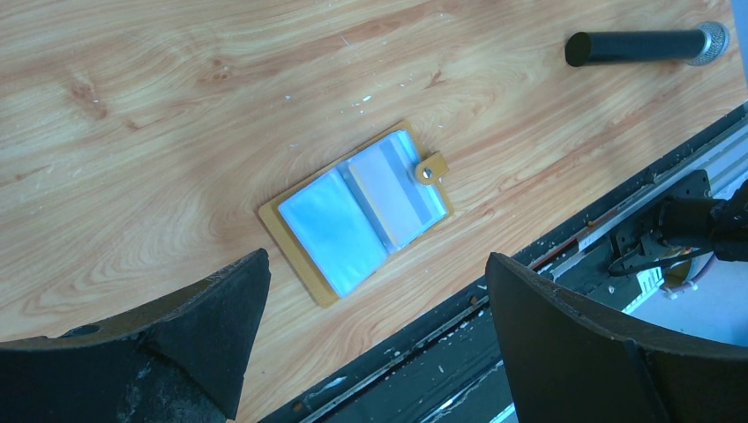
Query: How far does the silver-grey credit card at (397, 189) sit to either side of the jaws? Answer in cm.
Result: Right: 1.6 cm.
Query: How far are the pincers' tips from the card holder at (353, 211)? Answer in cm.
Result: 18.4 cm.
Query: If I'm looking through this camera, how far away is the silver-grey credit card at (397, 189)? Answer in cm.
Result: 34.6 cm.
